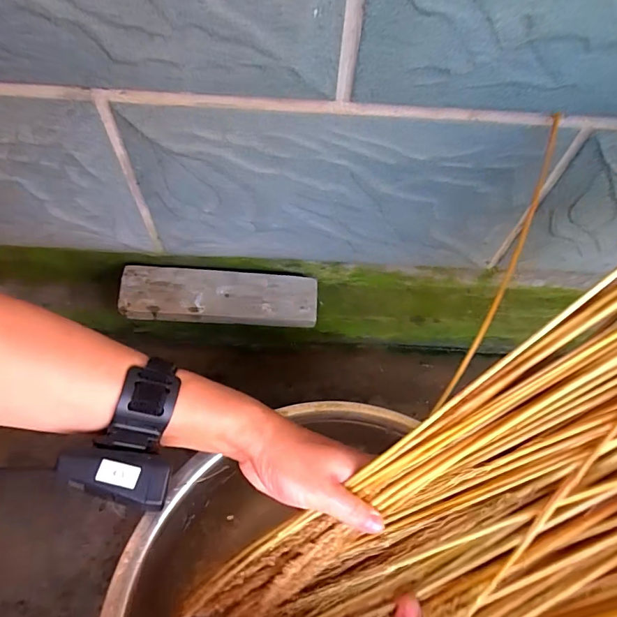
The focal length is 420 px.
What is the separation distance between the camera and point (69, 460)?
10.40 inches

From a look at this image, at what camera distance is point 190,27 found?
293 millimetres

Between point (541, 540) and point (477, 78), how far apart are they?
330mm

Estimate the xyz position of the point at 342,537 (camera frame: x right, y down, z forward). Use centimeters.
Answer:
(2.6, 17.7, 32.4)

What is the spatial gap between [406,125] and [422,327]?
0.289m

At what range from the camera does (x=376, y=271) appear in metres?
0.536

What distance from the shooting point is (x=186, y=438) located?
305 mm

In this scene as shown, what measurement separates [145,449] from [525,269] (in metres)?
0.473

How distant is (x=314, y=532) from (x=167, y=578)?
0.163 m

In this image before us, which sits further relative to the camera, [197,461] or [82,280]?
[82,280]

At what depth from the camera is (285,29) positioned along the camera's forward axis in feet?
0.939

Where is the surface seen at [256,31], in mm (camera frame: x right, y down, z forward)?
(-36, -192, 290)

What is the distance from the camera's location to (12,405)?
10.11 inches

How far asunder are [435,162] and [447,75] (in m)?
0.081

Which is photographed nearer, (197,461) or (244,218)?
(197,461)

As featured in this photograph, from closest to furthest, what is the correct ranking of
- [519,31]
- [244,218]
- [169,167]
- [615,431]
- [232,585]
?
[615,431] → [519,31] → [232,585] → [169,167] → [244,218]

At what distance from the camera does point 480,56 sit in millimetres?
300

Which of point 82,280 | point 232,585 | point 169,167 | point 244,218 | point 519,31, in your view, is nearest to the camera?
point 519,31

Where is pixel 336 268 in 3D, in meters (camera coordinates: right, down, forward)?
(0.036, -0.052, 0.537)

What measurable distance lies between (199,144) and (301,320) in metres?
0.234

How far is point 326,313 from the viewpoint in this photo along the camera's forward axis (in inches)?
21.89

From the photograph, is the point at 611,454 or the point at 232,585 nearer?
the point at 611,454

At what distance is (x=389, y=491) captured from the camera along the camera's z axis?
31.2 centimetres
